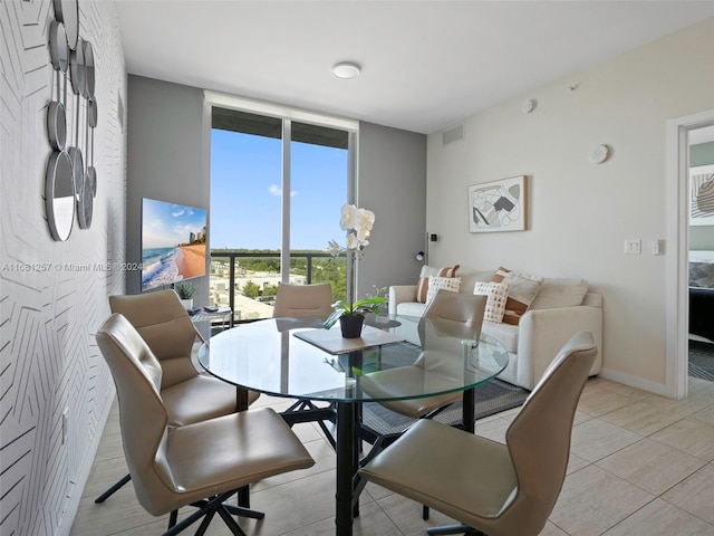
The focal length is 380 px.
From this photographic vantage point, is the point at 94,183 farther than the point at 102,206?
No

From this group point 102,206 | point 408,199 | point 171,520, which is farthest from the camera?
point 408,199

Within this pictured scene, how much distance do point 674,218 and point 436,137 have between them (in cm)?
304

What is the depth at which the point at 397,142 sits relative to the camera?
5156mm

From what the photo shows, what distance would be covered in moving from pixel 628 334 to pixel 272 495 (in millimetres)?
3051

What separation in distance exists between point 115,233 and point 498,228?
12.2ft

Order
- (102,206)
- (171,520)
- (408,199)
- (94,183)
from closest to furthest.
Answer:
(171,520) → (94,183) → (102,206) → (408,199)

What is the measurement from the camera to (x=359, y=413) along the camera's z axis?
1983mm

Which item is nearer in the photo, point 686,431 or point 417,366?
point 417,366

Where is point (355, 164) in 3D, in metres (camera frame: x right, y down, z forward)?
(-0.02, -1.36, 4.96)

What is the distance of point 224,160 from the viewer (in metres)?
4.25

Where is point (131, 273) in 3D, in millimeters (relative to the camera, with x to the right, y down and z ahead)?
(-2188, 49, 3656)

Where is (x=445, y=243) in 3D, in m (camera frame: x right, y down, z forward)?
(1.19, -0.32, 5.06)

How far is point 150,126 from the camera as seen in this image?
12.1 feet

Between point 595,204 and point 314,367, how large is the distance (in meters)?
3.12

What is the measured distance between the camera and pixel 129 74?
3.60 metres

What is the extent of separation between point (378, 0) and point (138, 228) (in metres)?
2.88

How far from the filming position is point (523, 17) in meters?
2.67

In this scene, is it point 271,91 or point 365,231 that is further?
point 271,91

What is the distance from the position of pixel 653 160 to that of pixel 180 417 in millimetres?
3678

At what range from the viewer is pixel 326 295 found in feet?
9.32

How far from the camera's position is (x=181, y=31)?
2900mm

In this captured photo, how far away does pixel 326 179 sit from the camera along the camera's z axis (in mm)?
4832
